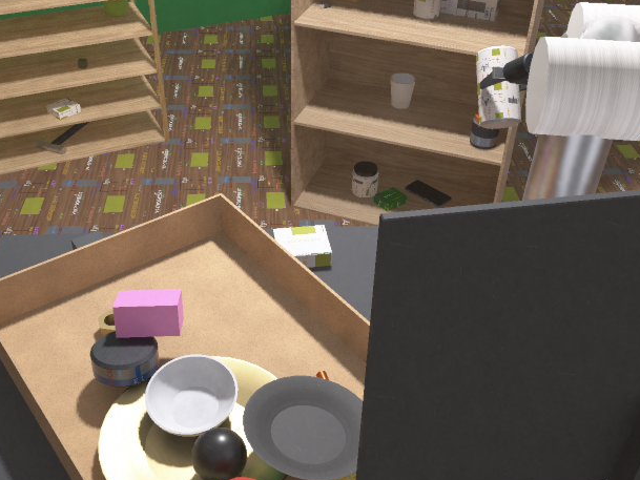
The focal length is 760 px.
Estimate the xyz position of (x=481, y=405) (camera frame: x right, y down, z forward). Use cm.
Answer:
(13.1, 13.5, 61.4)

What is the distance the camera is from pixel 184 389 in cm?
97.1

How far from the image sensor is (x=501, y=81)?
1.17m

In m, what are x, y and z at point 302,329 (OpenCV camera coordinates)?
(-0.026, 0.128, 1.084)

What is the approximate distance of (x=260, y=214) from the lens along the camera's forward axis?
94.41 inches

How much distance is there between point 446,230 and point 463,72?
1911 mm

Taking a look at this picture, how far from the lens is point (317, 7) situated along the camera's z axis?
213.8cm

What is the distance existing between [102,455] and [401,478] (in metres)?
0.40

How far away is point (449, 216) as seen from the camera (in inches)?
19.07

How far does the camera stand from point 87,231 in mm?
2308

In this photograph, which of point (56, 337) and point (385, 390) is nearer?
point (385, 390)

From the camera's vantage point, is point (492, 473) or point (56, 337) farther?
point (56, 337)

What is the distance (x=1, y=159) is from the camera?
8.543 feet

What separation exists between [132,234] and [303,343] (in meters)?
0.31

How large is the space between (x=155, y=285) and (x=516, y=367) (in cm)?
69.1

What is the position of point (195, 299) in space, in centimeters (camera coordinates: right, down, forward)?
(-18.5, 8.9, 112.7)

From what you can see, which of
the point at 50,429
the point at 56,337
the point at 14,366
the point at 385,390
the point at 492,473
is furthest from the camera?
the point at 56,337

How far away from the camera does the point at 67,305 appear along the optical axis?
1.11 meters

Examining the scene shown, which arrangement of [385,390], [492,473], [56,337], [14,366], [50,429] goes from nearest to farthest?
[385,390] → [492,473] → [50,429] → [14,366] → [56,337]

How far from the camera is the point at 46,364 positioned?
1018 millimetres

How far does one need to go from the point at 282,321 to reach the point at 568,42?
1.898 ft

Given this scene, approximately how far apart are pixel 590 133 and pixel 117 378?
2.032 feet
